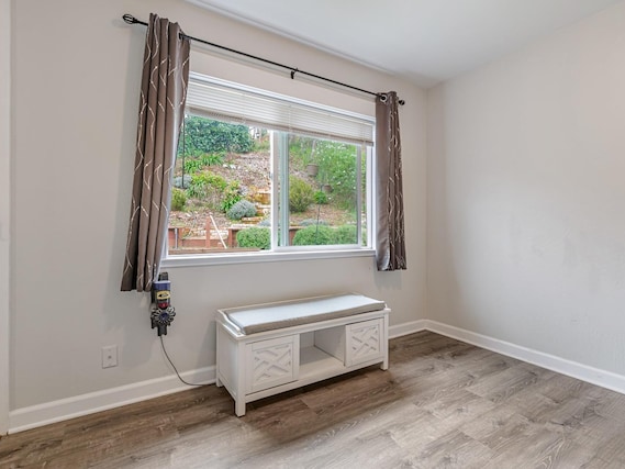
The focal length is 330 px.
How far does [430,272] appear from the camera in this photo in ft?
11.3

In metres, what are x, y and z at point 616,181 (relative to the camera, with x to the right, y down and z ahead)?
(2.01, -0.35, 2.15)

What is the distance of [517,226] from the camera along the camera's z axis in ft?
8.84

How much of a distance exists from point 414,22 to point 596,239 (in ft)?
6.48

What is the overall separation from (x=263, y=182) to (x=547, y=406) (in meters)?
2.38

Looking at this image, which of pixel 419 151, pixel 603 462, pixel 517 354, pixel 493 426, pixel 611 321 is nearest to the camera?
pixel 603 462

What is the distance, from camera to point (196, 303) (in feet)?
7.27

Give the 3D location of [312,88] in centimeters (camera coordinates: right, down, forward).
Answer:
(0, -117, 265)

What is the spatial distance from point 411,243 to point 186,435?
253cm

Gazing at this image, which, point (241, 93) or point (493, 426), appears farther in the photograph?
point (241, 93)

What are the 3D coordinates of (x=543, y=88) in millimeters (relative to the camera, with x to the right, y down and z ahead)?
(1770, -1121, 2510)

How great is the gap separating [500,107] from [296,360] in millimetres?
2643

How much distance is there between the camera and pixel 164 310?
1.97 metres

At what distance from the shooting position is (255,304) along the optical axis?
2.40m

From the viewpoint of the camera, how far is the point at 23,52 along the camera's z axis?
174cm

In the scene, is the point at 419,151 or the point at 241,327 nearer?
the point at 241,327

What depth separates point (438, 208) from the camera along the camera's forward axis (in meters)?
3.35

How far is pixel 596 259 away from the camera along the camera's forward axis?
7.38 ft

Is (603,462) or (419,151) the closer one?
(603,462)

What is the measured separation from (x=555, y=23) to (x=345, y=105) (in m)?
1.59

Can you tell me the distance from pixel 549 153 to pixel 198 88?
8.54 ft

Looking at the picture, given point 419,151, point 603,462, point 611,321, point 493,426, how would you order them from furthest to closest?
point 419,151 → point 611,321 → point 493,426 → point 603,462

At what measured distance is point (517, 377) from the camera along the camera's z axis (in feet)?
7.69
